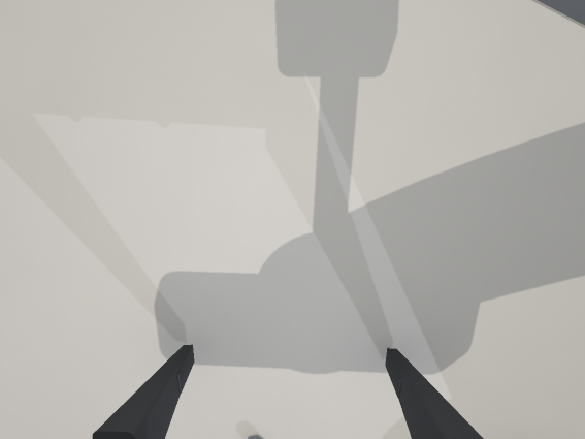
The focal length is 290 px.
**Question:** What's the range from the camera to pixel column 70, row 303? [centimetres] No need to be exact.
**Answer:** 15 centimetres from the camera.

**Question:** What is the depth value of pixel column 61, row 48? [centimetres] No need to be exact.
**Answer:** Somewhere near 12 centimetres.

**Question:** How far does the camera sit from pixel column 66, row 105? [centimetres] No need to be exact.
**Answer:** Roughly 12 centimetres from the viewpoint.

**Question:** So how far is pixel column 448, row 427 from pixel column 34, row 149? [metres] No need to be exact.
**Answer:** It's about 0.20 metres.

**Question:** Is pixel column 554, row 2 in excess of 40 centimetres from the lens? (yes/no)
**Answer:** yes

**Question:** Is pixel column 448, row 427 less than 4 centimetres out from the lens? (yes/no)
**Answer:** no

